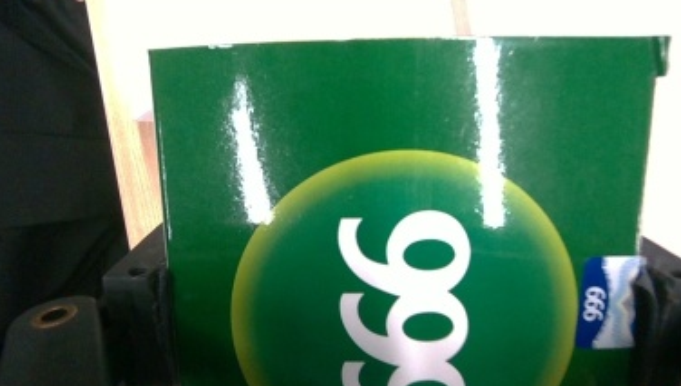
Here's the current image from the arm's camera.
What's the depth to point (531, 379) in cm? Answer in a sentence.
It's roughly 6.8 cm from the lens.
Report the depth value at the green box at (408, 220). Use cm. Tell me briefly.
Looks like 6.3 cm.
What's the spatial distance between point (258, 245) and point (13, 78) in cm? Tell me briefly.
27.1 cm
